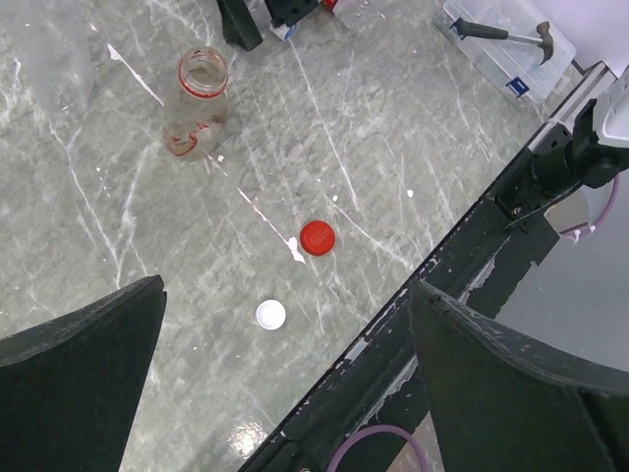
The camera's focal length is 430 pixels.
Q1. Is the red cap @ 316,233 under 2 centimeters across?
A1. no

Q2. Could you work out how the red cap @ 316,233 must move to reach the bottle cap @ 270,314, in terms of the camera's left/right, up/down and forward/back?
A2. 5.0 centimeters to the left, then 8.6 centimeters down, then 3.8 centimeters back

